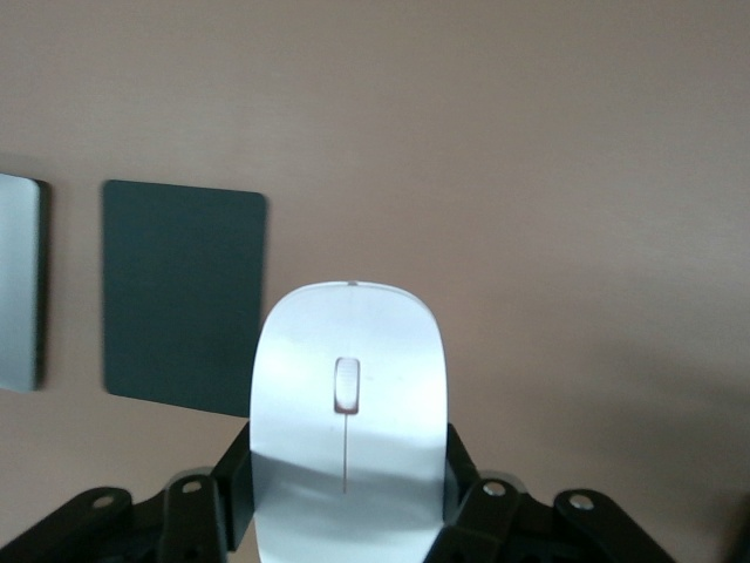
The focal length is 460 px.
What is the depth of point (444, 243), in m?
0.377
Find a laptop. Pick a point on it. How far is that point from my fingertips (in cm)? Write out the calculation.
Where the fingertips would meet: at (350, 458), depth: about 16.4 cm
Laptop: at (18, 282), depth: about 43.1 cm
Ahead = object depth - fingertip depth = 43.1 - 16.4 = 26.7 cm
Right of the fingertips: about -33.5 cm
Down from the fingertips: about -6.7 cm
Straight-line distance = sqrt(ahead^2 + right^2 + down^2) = sqrt(26.7^2 + (-33.5)^2 + (-6.7)^2) = 43.4 cm
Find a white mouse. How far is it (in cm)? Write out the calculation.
Position in the image: (349, 399)
Edges: (251, 422), (447, 422)
Apparent span = 447 - 251 = 196 px
Physical span: about 5.6 cm
Depth = focal length * physical span / apparent span = 460 * 5.6 / 196 = 13.1 cm
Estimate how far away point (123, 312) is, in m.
0.429
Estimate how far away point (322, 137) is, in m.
0.379
